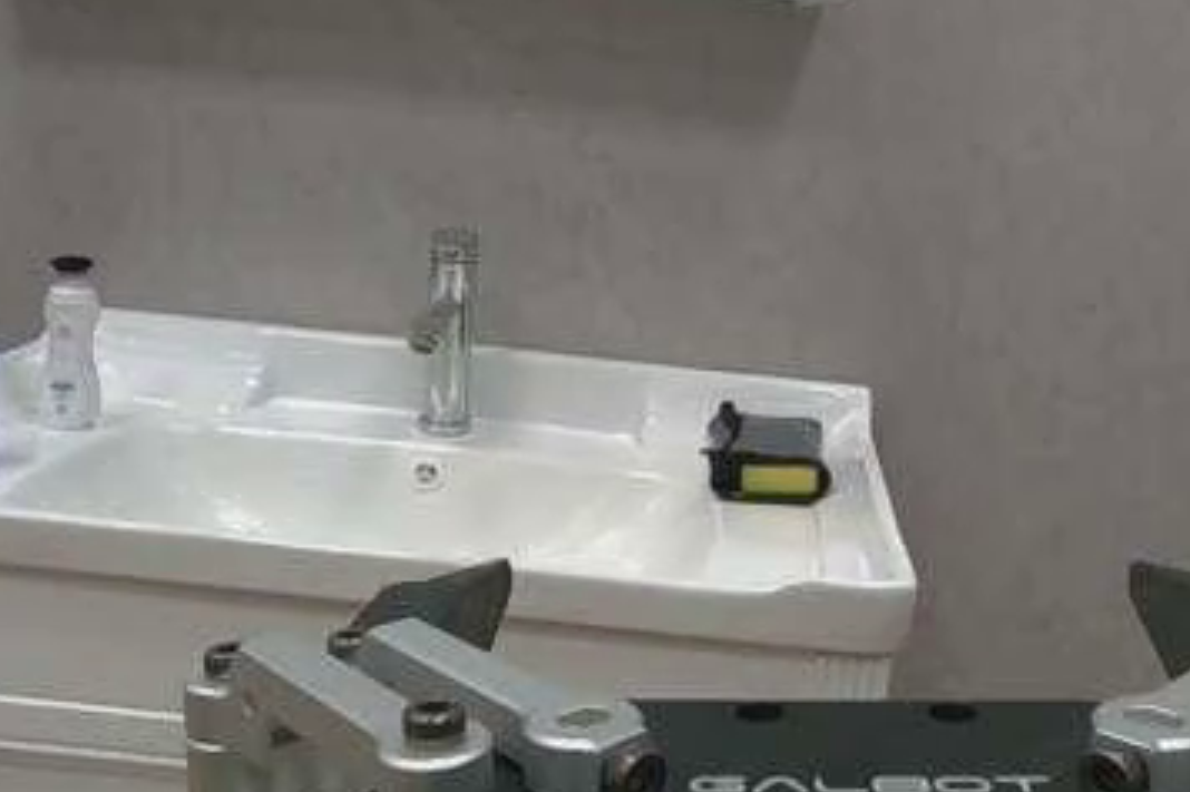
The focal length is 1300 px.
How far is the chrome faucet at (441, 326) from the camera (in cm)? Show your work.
Actual size ≈ 19.8 cm
Endpoints: (436, 436), (446, 229)
Apparent size = √((446 - 436)² + (436 - 229)²) = 207 px
Distance from the camera = focal length × actual size / apparent size = 1300 × 19.8 / 207 = 124.3 cm
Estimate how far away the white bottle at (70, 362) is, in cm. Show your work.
Actual size ≈ 15.1 cm
Endpoints: (70, 255), (70, 429)
Apparent size = 429 - 255 = 174 px
Distance from the camera = focal length × actual size / apparent size = 1300 × 15.1 / 174 = 112.8 cm
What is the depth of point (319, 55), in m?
1.229
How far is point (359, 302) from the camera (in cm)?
127.1
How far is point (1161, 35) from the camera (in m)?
1.232
